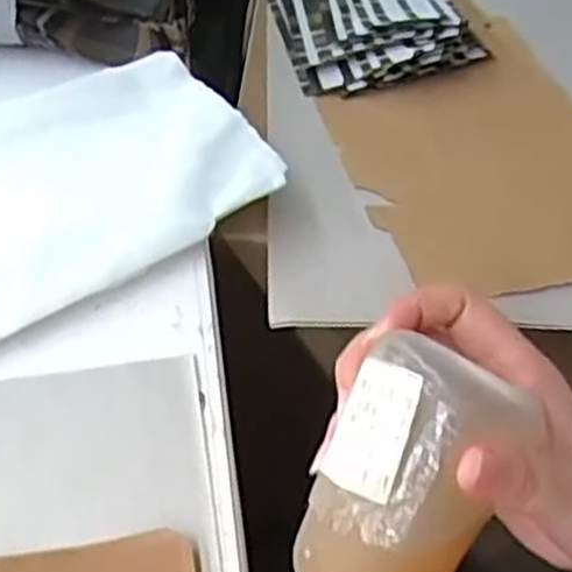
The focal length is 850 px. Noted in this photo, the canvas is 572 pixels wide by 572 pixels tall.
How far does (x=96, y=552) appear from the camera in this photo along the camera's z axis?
1.243 feet

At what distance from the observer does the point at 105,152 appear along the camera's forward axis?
1.817 feet

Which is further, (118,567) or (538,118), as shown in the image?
(538,118)

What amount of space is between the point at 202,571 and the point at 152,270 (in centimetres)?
18.7

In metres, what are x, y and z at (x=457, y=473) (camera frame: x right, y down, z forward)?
(0.055, 0.061, 0.282)

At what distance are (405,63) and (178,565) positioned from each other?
442 mm

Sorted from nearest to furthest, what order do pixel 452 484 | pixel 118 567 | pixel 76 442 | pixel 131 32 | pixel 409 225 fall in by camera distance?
pixel 452 484 → pixel 118 567 → pixel 76 442 → pixel 409 225 → pixel 131 32

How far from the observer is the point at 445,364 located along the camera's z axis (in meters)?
0.294

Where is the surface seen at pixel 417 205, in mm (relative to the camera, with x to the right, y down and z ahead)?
(89, -55, 578)

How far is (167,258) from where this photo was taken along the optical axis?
503mm

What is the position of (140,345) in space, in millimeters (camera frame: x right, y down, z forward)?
(-80, 32, 463)

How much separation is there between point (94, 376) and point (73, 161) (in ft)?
0.560

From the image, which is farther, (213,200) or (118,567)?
(213,200)

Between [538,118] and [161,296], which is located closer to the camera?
[161,296]

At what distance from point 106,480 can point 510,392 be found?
0.674ft

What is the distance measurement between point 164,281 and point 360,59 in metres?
0.288

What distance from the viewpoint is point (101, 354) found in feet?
1.497

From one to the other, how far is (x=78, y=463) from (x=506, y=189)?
0.354 meters

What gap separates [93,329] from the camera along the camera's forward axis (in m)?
0.466

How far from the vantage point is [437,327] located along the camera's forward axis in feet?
1.124

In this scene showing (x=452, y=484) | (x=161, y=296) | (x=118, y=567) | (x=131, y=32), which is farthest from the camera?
(x=131, y=32)

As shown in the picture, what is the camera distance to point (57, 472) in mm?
412

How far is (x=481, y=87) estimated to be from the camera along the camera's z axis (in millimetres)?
679
